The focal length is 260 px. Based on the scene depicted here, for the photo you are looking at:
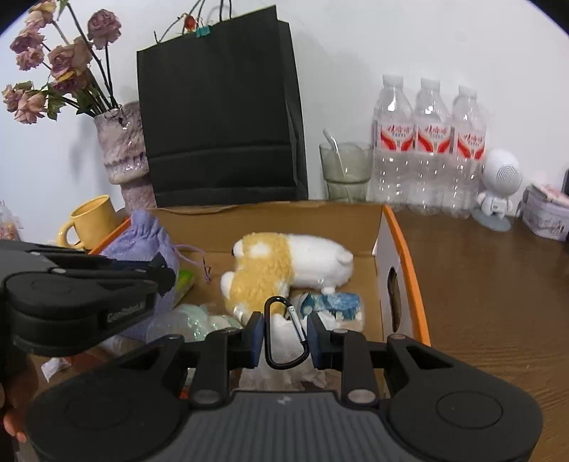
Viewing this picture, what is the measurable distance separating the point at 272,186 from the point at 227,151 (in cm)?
8.6

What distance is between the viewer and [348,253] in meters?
0.25

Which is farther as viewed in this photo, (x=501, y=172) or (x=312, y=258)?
(x=501, y=172)

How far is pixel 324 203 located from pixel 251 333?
0.21 meters

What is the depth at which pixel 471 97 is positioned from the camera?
0.913 feet

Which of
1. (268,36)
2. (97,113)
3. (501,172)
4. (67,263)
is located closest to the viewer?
(67,263)

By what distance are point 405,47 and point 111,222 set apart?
0.61 meters

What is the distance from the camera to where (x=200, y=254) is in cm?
35.3

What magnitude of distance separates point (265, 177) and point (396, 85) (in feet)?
0.81

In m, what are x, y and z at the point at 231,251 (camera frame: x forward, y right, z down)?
(0.350, -0.073, -0.006)

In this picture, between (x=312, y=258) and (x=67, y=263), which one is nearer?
(x=67, y=263)

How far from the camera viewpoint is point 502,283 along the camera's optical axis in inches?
9.73

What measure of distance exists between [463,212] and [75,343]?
51.4 cm

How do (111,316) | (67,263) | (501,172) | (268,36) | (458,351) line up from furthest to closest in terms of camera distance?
(501,172), (268,36), (458,351), (67,263), (111,316)

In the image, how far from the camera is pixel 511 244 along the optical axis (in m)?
0.31

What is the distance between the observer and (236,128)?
0.33m

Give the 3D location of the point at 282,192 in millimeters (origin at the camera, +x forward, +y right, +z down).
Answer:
(372, -5, -91)

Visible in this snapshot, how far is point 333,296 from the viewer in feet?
0.77

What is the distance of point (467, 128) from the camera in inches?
11.77

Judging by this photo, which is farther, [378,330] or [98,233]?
[98,233]

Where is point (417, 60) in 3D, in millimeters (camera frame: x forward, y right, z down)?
(299, 212, -312)

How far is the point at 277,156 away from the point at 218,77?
0.476 ft

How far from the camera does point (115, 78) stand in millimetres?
408
